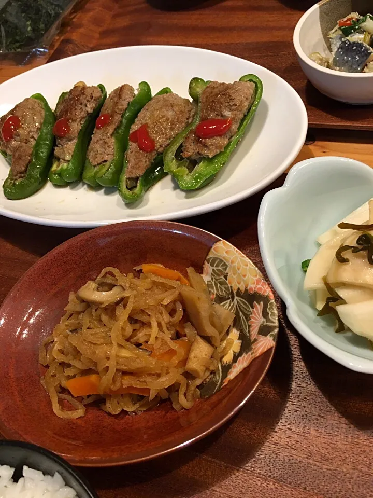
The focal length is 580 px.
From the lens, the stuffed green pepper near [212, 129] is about 0.35 m away.
